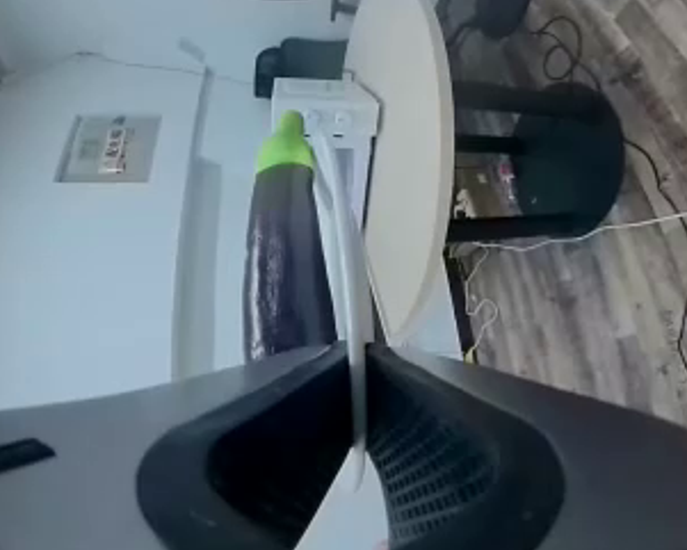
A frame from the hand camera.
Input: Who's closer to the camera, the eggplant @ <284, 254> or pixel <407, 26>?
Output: The eggplant @ <284, 254> is nearer the lens.
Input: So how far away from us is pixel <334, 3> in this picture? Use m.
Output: About 1.49 m from the camera.
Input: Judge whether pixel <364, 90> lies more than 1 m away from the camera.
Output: No
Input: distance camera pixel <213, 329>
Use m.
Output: It's 1.65 m away.
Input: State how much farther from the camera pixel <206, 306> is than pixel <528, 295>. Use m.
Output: Looks like 0.27 m.
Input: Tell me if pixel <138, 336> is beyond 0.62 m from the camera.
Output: Yes
